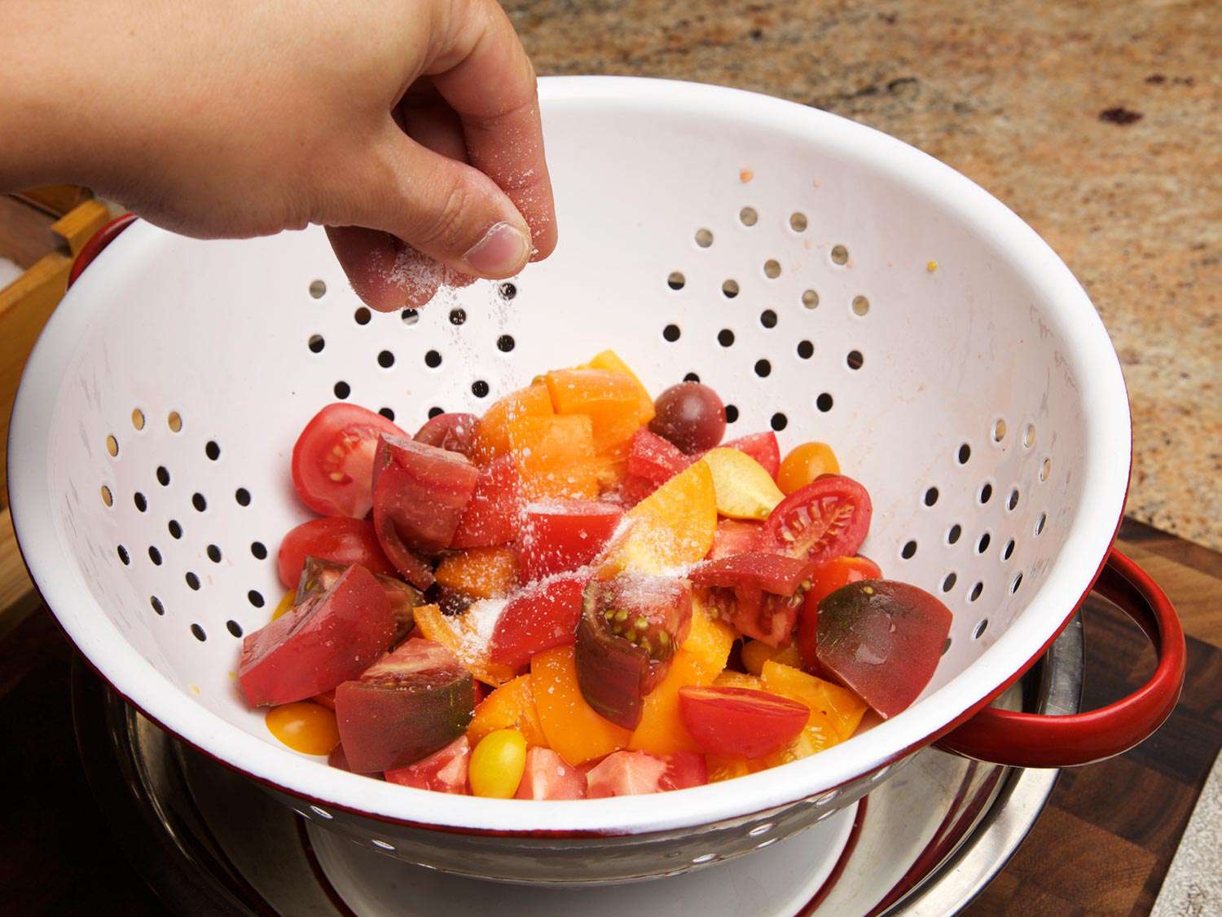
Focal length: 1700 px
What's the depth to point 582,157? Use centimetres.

Approximately 52.8cm.

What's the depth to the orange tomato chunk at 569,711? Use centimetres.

Approximately 44.4cm.

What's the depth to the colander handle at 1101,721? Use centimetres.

Approximately 36.9cm.

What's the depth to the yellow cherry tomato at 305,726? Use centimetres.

Approximately 45.6cm.

